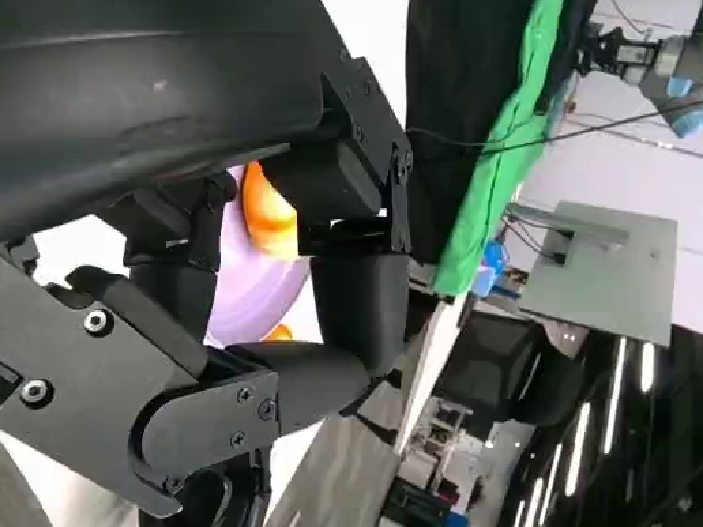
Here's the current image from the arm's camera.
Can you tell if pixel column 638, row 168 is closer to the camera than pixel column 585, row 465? Yes.
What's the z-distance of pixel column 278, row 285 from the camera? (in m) 0.46 m.
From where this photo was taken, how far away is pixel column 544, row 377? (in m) 2.10 m.
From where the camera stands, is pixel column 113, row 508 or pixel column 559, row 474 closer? Pixel column 113, row 508.
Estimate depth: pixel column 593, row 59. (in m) 1.28 m.
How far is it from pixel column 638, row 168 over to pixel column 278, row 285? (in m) 2.11 m.
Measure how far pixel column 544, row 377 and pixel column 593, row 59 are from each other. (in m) 1.25 m.
